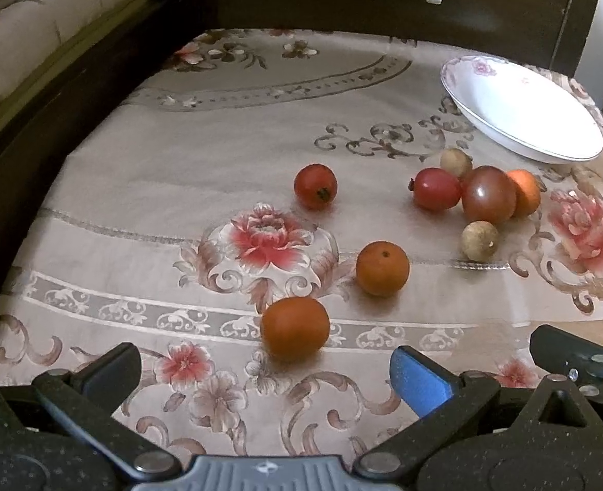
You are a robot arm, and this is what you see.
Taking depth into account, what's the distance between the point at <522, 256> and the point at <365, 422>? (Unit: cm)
16 cm
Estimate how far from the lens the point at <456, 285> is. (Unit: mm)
226 mm
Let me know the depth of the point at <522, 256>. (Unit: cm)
24 cm
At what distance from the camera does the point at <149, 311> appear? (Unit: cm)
20 cm
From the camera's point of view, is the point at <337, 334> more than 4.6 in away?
yes
